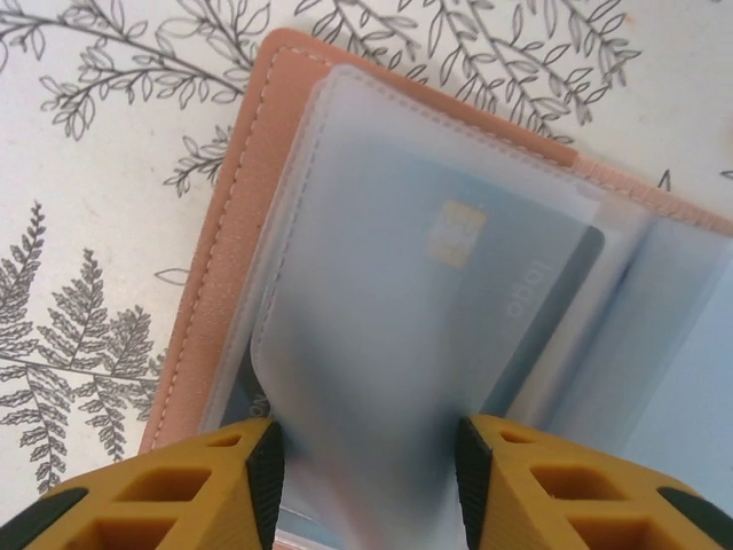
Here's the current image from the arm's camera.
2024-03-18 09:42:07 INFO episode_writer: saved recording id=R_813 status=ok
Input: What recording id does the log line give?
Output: R_813
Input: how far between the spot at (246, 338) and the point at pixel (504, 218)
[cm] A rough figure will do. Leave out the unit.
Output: 6
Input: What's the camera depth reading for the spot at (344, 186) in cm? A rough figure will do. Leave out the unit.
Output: 8
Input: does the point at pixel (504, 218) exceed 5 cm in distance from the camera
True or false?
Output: True
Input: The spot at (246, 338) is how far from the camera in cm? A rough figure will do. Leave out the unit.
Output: 9
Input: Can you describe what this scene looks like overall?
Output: A brownish-pink wallet or card holder with stitched edges lies open on a white surface printed with dark leaf and fern drawings. Cloudy plastic sleeves inside it cover a bluish-grey card with a chip. Two yellow and black gripper fingers reach in from the bottom of the view.
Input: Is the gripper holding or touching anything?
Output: The gripper's fingers are on either side of the lower part of the clear plastic sleeve, but it's hard to tell whether they are gripping it.
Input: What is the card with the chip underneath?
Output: A cloudy plastic sleeve
